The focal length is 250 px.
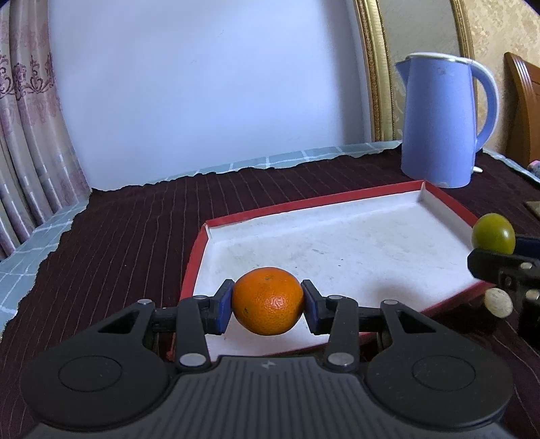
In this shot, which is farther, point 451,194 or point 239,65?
point 239,65

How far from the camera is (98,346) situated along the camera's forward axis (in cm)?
5.7

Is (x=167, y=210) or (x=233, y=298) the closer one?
(x=233, y=298)

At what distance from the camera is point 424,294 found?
0.196 m

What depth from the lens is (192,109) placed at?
2.572ft

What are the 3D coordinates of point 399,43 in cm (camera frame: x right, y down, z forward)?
(38.6, -53.0, 52.2)

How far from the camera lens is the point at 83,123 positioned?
2.642 ft

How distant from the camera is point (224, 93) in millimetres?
750

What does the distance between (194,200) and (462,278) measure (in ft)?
1.433

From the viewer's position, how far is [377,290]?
21.6 centimetres

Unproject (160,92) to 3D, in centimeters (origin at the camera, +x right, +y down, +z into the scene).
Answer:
(-38.2, -46.9, 75.1)

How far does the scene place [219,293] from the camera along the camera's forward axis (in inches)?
4.79

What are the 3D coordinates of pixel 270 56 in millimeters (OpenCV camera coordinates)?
(9, -535, 675)

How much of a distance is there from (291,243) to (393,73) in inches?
25.24

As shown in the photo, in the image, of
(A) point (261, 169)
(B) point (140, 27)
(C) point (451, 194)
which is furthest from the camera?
(B) point (140, 27)

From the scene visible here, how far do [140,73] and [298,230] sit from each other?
2.768 feet

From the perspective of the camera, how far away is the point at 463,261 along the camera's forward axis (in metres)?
0.213

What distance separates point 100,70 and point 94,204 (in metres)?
0.601

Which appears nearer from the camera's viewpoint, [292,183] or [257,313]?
[257,313]

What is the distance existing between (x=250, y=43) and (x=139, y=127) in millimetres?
509

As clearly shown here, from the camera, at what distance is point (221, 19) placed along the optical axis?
0.609m

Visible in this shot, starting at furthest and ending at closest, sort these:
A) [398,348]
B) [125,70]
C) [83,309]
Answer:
1. [125,70]
2. [83,309]
3. [398,348]

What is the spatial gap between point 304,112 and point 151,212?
58.1 centimetres
